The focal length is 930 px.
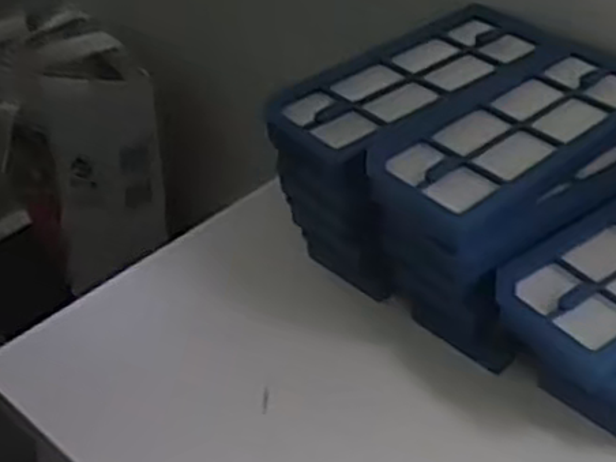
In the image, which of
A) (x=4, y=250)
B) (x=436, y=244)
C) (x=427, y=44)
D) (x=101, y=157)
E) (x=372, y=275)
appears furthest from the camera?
(x=4, y=250)

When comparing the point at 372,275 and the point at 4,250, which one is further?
the point at 4,250

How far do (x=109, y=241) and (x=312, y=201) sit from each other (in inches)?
20.51

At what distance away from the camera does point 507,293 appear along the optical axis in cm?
49.2

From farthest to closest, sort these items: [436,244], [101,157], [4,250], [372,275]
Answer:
1. [4,250]
2. [101,157]
3. [372,275]
4. [436,244]

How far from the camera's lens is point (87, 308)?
0.60m

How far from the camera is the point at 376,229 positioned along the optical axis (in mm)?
543

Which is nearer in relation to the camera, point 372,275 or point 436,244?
point 436,244

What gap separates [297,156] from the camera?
560 mm

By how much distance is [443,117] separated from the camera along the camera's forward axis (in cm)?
56.6

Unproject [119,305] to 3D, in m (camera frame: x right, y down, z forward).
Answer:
(-0.122, 0.049, 0.618)

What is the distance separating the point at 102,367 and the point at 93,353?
0.01m

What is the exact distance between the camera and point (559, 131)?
1.788 ft

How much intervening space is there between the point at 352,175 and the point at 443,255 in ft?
0.24

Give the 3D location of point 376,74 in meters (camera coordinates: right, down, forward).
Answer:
(0.045, -0.103, 0.610)

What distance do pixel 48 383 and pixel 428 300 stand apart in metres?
0.24

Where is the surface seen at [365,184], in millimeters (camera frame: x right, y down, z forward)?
(33, -26, 529)

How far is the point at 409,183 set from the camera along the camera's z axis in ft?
1.67

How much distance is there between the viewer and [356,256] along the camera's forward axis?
56.5cm

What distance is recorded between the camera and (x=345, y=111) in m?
0.58

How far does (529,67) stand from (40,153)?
0.62 m

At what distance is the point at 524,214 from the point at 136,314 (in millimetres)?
264

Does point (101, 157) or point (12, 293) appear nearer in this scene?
point (101, 157)
